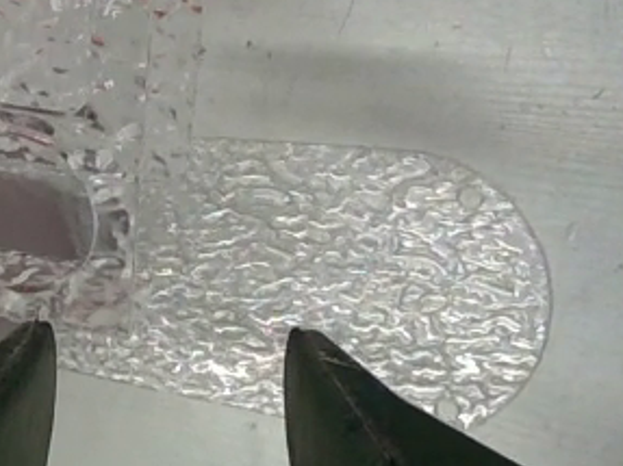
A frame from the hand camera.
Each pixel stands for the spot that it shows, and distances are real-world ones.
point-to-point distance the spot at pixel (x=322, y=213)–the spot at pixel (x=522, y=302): 3.4 in
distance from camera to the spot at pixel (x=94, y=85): 6.4 in
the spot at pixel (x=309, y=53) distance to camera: 14.5 in
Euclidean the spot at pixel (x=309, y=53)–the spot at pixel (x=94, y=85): 8.4 in
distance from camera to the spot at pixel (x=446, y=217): 13.7 in
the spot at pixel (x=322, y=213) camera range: 14.4 in
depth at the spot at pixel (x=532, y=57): 13.3 in
